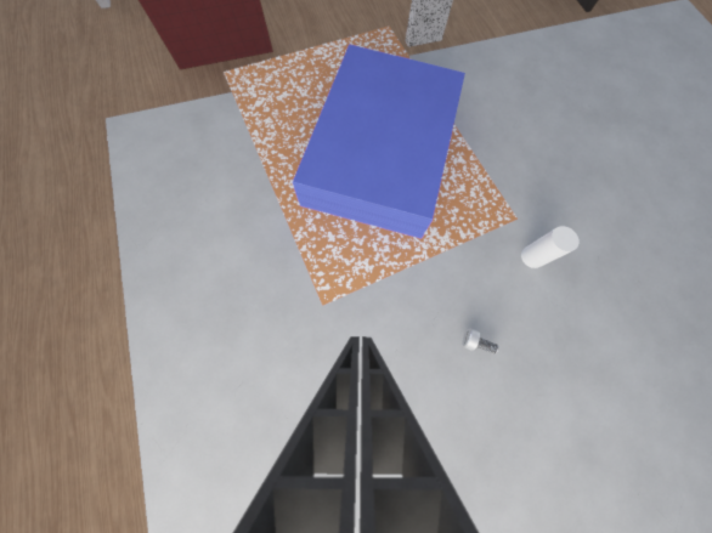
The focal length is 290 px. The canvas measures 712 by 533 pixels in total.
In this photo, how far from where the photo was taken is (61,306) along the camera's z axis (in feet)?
4.034

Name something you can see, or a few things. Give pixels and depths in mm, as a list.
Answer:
- box (380, 141): 348 mm
- cylinder (549, 247): 314 mm
- bolt (474, 341): 312 mm

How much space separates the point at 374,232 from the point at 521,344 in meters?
0.219

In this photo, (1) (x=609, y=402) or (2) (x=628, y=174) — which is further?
(2) (x=628, y=174)

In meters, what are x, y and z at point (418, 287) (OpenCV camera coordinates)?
(0.077, 0.025, 0.352)

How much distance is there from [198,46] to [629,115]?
187.3cm

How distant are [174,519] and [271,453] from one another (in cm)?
10.0

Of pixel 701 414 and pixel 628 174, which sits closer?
pixel 701 414

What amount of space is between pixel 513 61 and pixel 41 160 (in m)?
1.982

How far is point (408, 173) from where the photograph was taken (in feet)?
1.100

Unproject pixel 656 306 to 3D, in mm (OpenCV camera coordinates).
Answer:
(374, 50, 348)

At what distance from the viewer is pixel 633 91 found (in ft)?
1.483

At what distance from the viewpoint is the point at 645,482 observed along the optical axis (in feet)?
0.959

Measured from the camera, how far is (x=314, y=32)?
1.720m

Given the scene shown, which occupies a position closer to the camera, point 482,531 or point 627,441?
point 482,531

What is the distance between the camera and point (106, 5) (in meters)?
1.731

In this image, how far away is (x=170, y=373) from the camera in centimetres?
32.1

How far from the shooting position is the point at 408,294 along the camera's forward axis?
349 millimetres
